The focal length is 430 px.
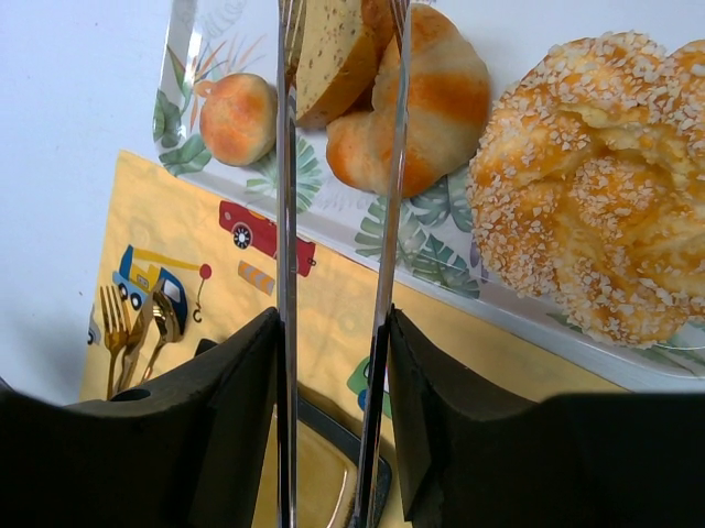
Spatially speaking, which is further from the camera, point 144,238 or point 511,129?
point 144,238

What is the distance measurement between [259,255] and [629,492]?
1.105 ft

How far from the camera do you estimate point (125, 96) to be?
1.378 ft

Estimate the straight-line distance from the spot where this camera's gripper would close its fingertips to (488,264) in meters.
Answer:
0.080

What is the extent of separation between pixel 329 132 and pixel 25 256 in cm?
49.6

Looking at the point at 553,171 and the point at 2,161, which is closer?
the point at 553,171

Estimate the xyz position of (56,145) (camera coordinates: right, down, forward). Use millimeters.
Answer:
(-340, -144, 490)

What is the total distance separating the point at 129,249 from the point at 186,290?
9.3 cm

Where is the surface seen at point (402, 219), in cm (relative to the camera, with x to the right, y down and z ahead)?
(3.3, -3.4, 28.4)

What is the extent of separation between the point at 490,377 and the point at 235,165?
9.17 inches

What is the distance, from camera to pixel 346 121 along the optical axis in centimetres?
26.6

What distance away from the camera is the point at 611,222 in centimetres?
18.8

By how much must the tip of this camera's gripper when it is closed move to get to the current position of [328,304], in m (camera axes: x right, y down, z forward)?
(-0.012, 0.009, 0.173)

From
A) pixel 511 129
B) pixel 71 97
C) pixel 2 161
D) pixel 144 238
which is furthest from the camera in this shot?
pixel 2 161

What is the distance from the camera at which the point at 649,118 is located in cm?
14.8

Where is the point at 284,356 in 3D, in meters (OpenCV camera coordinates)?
(-0.021, 0.027, 0.134)

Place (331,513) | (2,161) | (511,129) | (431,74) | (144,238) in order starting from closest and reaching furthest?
(511,129)
(431,74)
(331,513)
(144,238)
(2,161)

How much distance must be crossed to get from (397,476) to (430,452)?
262 mm

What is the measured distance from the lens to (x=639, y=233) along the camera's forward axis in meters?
0.172

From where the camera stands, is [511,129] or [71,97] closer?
[511,129]

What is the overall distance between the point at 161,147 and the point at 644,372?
39.3 cm

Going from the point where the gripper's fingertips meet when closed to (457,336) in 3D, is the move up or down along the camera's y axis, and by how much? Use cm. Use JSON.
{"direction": "down", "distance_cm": 2.6}

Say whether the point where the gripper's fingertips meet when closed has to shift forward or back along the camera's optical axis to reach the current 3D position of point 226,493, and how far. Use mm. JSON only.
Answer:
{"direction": "back", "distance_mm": 68}

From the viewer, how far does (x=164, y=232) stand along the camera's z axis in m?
0.407

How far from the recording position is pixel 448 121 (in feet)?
0.714

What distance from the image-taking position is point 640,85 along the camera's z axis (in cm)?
14.7

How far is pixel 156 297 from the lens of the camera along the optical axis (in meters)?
0.391
